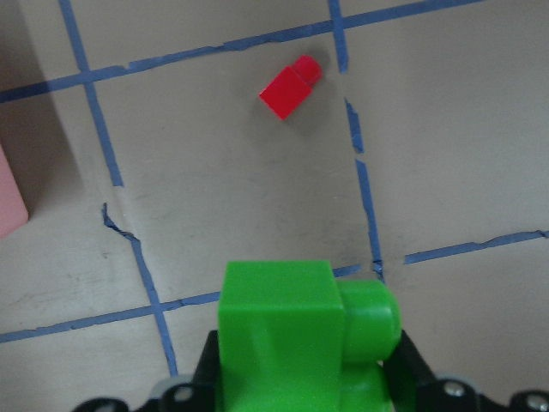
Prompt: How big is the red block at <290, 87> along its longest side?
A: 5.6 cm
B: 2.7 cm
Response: A: 5.6 cm

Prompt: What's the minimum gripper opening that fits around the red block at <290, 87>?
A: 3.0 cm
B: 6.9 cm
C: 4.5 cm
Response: A: 3.0 cm

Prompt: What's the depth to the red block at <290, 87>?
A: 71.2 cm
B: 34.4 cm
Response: B: 34.4 cm

